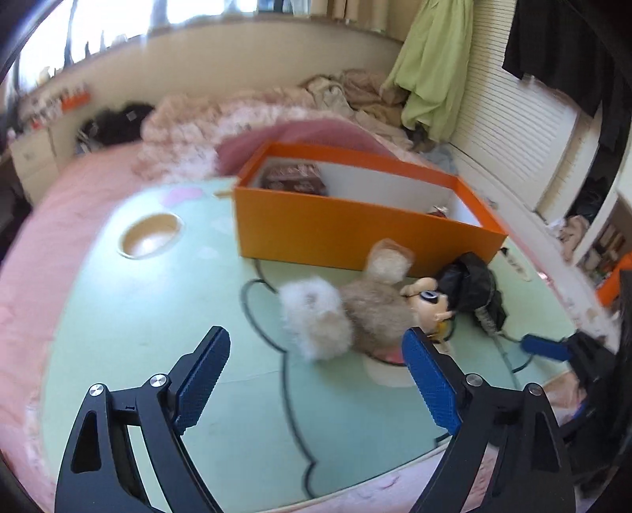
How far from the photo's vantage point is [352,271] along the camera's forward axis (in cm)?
22.7

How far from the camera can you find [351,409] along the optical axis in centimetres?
14.2

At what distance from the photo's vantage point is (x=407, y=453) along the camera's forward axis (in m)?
0.119

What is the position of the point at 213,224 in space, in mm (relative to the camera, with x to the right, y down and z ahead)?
(-115, -48, 254)

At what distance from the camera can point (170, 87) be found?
2.978ft

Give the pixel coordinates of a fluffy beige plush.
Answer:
(347, 316)

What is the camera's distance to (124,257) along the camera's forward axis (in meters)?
0.204

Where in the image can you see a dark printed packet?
(294, 178)

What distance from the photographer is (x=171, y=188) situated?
0.305m

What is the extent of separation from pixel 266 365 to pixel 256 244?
0.341 feet

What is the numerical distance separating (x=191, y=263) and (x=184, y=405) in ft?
0.578

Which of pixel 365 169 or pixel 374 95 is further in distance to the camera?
pixel 374 95

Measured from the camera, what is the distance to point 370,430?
131 millimetres

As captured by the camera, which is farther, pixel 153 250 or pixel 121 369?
pixel 153 250

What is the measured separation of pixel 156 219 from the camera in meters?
0.251

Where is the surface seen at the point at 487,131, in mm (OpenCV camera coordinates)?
(742, -592, 738)

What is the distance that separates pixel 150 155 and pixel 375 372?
910 millimetres

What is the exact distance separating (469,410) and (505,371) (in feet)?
0.599

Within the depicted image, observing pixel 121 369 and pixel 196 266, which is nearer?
pixel 121 369
